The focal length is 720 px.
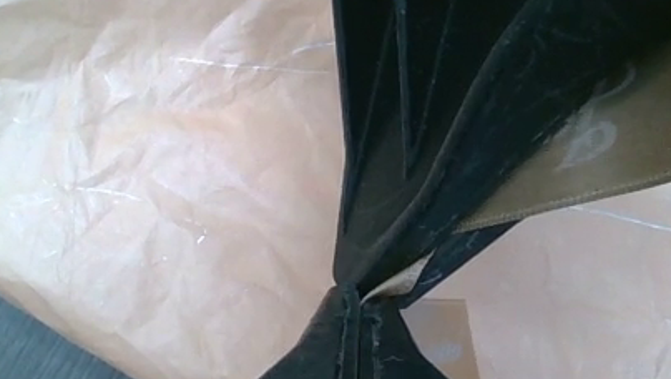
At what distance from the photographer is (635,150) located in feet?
0.313

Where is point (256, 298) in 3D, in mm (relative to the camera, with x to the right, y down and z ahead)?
(-26, 37, 242)

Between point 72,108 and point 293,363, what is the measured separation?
0.163 metres

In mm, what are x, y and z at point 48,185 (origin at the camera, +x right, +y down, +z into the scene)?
(-91, -1, 234)

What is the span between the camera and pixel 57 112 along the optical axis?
0.235 m

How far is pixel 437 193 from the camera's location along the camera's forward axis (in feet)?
0.390

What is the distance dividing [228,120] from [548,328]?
0.444ft

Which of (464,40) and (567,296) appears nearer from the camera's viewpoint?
(464,40)

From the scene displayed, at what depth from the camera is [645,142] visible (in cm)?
9.4

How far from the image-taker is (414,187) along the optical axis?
12.7 centimetres

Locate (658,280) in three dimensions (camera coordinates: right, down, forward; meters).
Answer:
(0.120, 0.034, 0.258)

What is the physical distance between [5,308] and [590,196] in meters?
0.223

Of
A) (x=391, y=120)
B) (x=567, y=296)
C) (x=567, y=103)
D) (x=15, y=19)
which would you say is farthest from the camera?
(x=567, y=296)

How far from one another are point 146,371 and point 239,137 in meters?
0.084

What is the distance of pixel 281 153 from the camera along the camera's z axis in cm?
24.9

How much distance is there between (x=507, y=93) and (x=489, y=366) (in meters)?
0.172

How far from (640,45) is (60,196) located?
0.194m

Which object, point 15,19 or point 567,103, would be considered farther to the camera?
point 15,19

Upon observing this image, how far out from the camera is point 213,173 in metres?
0.244

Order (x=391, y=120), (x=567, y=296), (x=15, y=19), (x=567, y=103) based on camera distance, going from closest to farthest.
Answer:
(x=567, y=103), (x=391, y=120), (x=15, y=19), (x=567, y=296)

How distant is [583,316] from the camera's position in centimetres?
25.6

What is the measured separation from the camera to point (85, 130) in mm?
237

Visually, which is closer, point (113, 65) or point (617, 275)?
point (113, 65)
